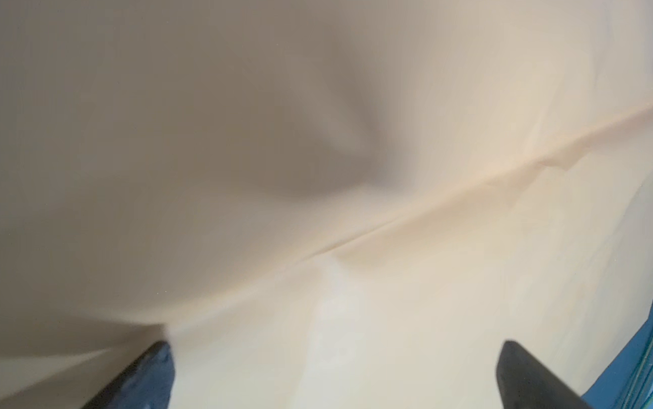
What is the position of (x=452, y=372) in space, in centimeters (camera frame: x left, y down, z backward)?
(-7.0, 8.5, -19.3)

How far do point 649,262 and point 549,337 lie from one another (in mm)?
188

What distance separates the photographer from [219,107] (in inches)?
3.46

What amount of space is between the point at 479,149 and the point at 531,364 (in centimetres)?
8.4

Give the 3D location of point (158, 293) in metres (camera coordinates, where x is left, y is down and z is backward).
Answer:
(0.046, 0.022, -0.097)

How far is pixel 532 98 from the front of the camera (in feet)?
0.487

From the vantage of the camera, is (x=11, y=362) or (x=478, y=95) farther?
(x=478, y=95)

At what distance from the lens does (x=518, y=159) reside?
0.158 metres

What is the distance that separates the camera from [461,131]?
0.440 feet

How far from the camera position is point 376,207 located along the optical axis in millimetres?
127

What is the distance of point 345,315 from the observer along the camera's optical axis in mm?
136

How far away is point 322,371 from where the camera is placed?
0.458ft

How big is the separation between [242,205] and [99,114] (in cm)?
4.1

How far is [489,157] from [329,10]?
0.313ft

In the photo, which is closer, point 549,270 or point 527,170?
point 527,170

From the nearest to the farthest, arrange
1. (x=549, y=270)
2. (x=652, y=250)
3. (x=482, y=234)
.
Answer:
(x=482, y=234), (x=549, y=270), (x=652, y=250)

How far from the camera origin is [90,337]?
0.302ft

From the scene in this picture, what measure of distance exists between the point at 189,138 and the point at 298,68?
1.37 inches

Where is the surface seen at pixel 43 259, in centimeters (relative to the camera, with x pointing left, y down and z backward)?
(6.5, 1.1, -8.1)

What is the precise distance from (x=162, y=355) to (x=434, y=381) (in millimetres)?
143

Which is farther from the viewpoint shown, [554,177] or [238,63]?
[554,177]

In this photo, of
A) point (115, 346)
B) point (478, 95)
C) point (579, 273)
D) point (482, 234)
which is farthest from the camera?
point (579, 273)

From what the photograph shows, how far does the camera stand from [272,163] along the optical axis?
10.1 cm
